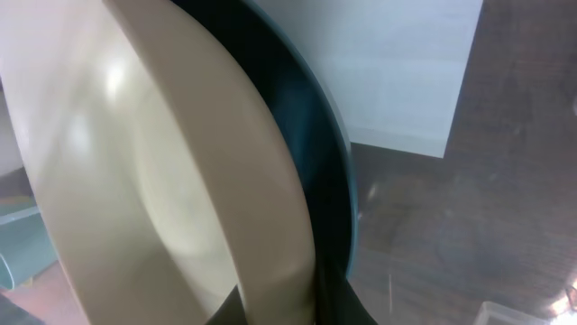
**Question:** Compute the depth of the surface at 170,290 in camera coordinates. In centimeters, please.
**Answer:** About 15.2 cm

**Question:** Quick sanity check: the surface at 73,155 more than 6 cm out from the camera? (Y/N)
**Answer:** Y

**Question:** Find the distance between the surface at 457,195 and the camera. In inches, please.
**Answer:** About 5.6 in

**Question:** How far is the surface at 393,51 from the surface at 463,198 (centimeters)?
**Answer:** About 7.8 cm

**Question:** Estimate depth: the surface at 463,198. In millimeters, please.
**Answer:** About 141 mm

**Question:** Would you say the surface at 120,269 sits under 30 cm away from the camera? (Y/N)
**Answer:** Y

